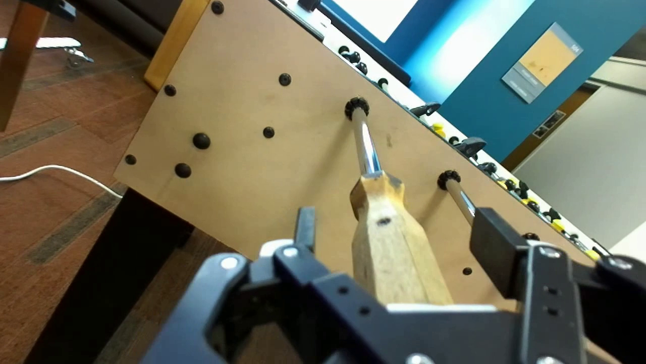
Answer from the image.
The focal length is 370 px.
**How far away does the floor at column 101, row 110 sit from the point where this was shot, in metres? Digits only.**
1.65

**How far does pixel column 150, row 240 lie from the point of view of this shot, in metres? Digits only.**
0.57

**Between pixel column 102, row 158 and pixel column 459, row 46, which is further from where the shot was taken?**
pixel column 459, row 46

**how far away is pixel column 466, row 197 from the floor at column 101, row 110
Measure in metres. Digits only.**
1.72

